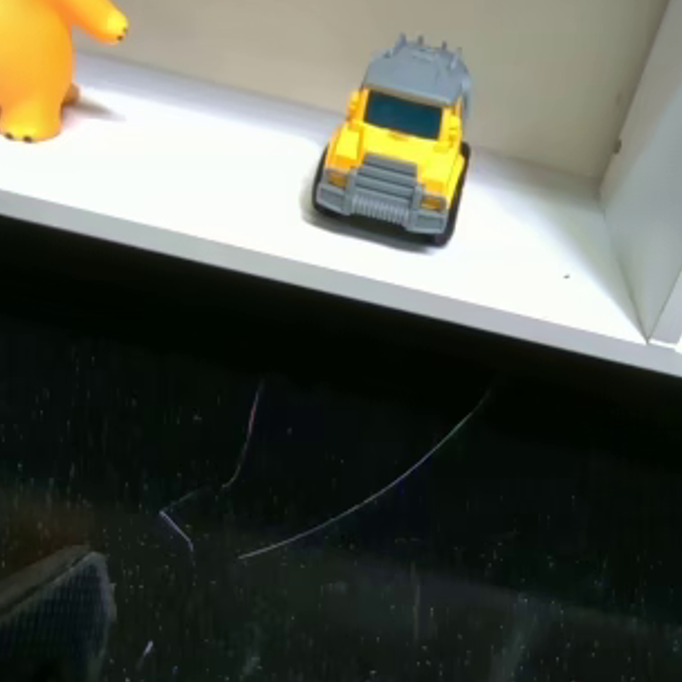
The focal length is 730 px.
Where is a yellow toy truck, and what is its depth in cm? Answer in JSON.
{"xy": [398, 153], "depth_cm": 29.4}
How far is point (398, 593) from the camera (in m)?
0.286
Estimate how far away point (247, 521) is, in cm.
29.9
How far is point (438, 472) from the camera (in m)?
0.349
